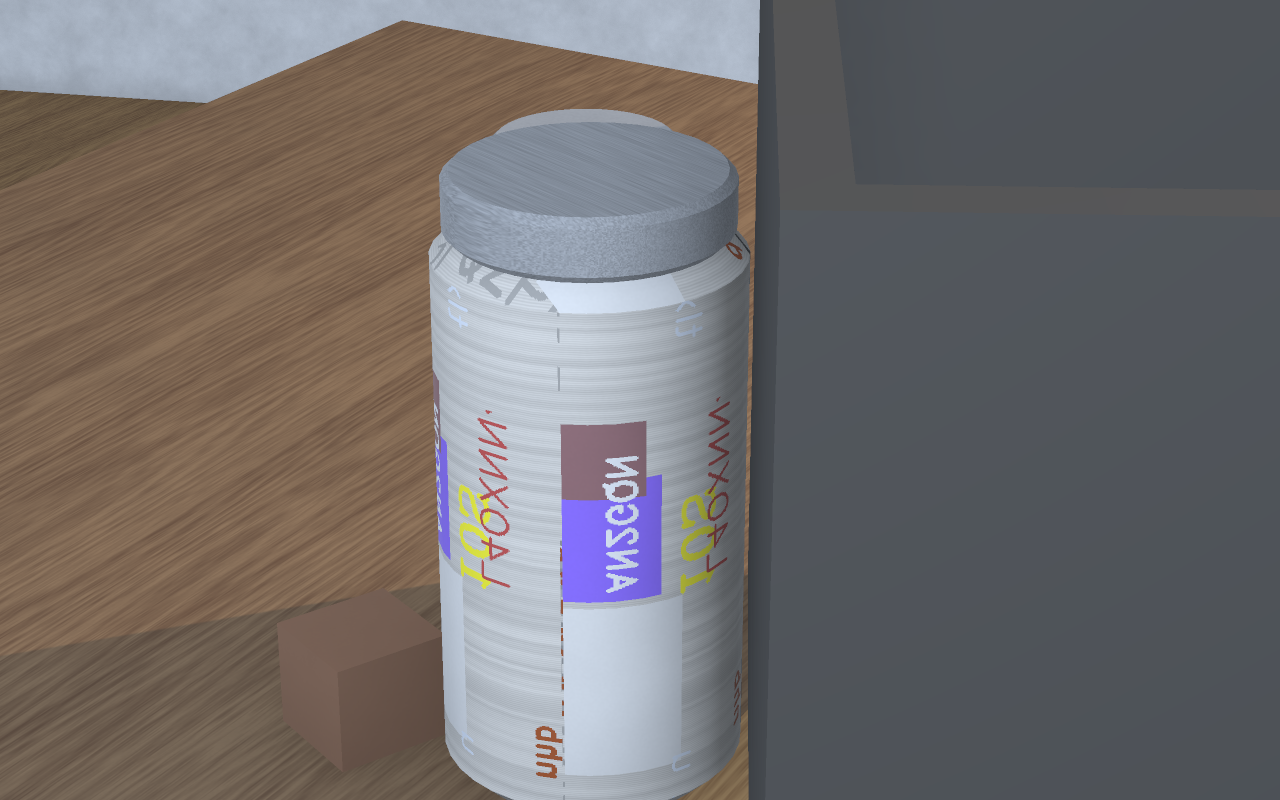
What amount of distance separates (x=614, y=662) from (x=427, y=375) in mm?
272

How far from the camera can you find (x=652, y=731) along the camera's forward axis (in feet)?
1.99

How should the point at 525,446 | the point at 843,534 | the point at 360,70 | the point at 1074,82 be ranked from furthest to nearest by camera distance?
the point at 360,70 > the point at 1074,82 > the point at 525,446 > the point at 843,534

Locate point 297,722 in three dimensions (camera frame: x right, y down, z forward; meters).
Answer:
(-0.085, 0.080, 0.652)

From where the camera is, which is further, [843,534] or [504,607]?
[504,607]

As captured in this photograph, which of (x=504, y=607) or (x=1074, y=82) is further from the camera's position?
(x=1074, y=82)

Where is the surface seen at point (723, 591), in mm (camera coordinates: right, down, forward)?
(19, 44, 606)

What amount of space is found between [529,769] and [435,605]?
0.11 m

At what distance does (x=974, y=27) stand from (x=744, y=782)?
0.637ft

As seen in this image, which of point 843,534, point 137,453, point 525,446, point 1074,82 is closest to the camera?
point 843,534

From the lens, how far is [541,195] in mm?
566

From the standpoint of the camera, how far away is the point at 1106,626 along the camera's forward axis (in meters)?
0.39

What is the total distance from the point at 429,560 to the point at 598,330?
19.2 cm

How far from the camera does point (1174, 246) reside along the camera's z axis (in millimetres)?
364

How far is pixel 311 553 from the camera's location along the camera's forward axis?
739 millimetres

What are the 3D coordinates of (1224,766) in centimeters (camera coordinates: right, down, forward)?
(8.9, 5.6, 39.9)

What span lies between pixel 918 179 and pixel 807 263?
306 millimetres

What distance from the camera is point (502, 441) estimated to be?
1.892 feet

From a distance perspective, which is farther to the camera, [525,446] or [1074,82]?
[1074,82]

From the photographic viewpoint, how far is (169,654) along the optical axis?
688mm

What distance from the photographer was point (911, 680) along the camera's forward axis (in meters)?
0.40

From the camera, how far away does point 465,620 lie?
60.6 cm
